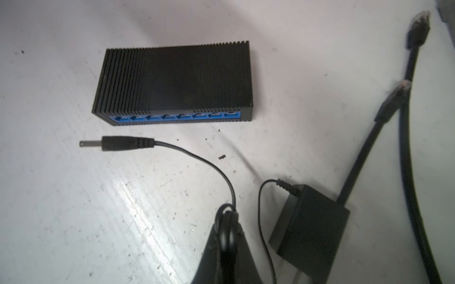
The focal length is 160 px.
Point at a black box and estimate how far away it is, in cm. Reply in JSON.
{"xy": [176, 84], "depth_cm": 14.3}
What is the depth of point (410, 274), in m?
0.119
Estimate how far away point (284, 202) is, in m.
0.136
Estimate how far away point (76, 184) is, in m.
0.148
